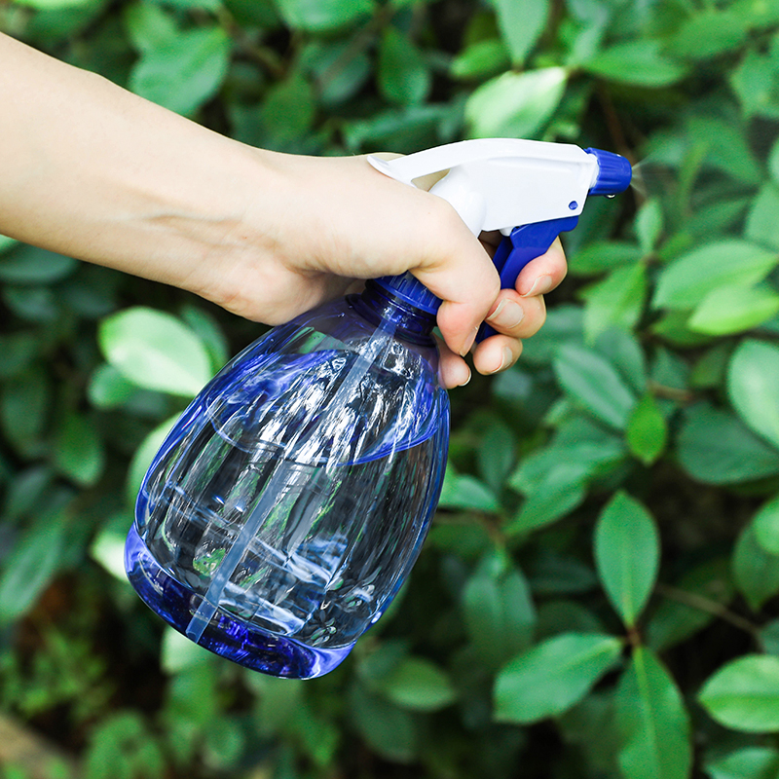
[request] Estimate the blue spray nozzle's real width, not how big it looks in the image. Use a full sentence.
[reply] The real width of the blue spray nozzle is roughly 0.018 m.
[request] the green leaf at pixel x=627, y=555 vs the blue plastic spray bottle at pixel x=335, y=435, which is bigger irl
Use a full sentence.
[reply] Looking at the green leaf at pixel x=627, y=555 and the blue plastic spray bottle at pixel x=335, y=435, the one that is larger in reality is the blue plastic spray bottle.
[request] how wide is the blue plastic spray bottle at pixel x=335, y=435, more than 0.06 m? (yes/no)
[reply] yes
[request] I need the width of the green leaf at pixel x=627, y=555. Use a full sentence.
[reply] To fit around the green leaf at pixel x=627, y=555, the fingers should spread 0.031 m.
[request] which one is more distant the blue spray nozzle or the green leaf at pixel x=627, y=555
Use a full sentence.
[reply] As for the blue spray nozzle and the green leaf at pixel x=627, y=555, the farther away is the green leaf.
